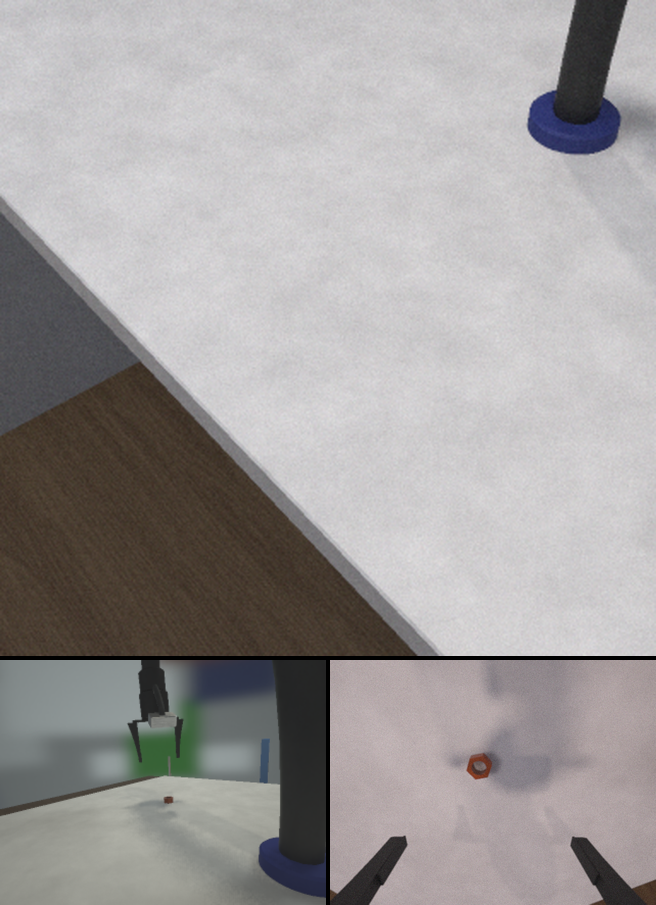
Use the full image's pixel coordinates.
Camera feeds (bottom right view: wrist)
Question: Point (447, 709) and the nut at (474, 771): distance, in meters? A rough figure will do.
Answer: around 0.07m

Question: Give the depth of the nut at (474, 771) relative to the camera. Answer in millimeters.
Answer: around 206mm

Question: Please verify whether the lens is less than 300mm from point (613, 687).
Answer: yes

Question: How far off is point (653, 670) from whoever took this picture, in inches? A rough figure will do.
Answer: around 7in

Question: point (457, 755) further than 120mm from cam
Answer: yes

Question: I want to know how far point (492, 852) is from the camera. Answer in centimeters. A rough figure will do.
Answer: around 27cm

